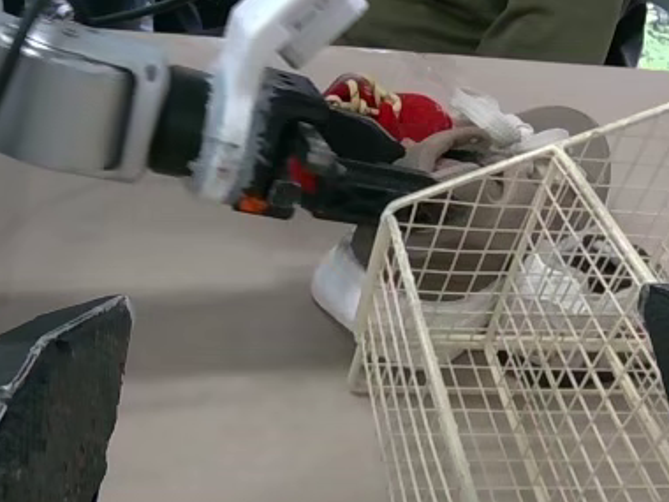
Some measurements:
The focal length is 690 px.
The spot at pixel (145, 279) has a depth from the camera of 36.5 cm.
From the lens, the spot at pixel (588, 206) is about 24.0 cm away.
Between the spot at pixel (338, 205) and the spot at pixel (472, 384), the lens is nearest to the spot at pixel (338, 205).
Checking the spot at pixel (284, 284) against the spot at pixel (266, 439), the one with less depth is the spot at pixel (266, 439).
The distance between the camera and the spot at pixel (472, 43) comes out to 86.4 cm.
